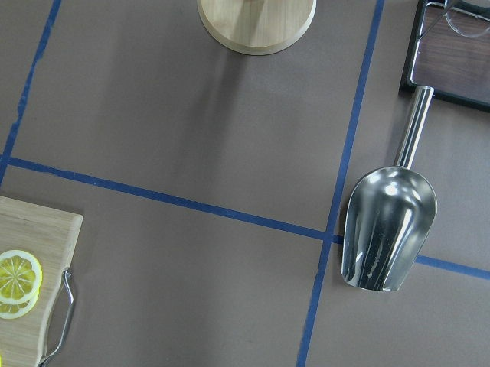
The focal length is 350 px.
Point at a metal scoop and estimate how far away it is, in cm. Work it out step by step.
Position in the image: (392, 209)
Opposite edges: (365, 175), (435, 205)
Apparent span = √((435 − 365)² + (205 − 175)²) = 76 px
Actual span ≈ 8.5 cm
Distance from the camera = focal length × actual span ÷ apparent span = 350 × 8.5 ÷ 76 = 39.1 cm
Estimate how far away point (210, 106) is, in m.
0.44
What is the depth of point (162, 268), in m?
0.42
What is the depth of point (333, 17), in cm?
45.4
